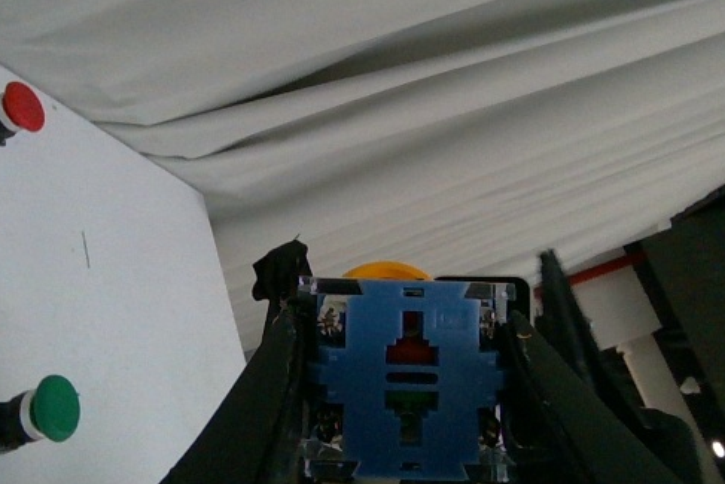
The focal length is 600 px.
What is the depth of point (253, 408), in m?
0.07
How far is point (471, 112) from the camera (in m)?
0.91
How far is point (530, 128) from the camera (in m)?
0.92
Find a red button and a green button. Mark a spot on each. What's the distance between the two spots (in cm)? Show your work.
Red button: pixel (23, 107), depth: about 41.8 cm
Green button: pixel (57, 410), depth: about 34.7 cm
Offset in the image plane: about 19.6 cm
Depth offset = 41.8 - 34.7 = 7.1 cm
Straight-line distance = sqrt(offset in the image plane^2 + depth offset^2) = sqrt(19.6^2 + 7.1^2) = 20.8 cm
